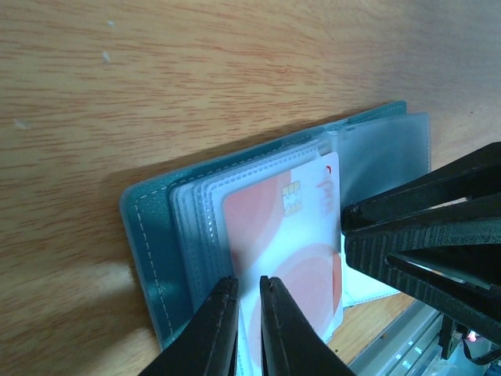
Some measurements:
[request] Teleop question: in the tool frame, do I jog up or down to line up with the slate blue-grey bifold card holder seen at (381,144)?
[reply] up
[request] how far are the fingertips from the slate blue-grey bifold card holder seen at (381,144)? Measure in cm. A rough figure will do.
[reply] 9 centimeters
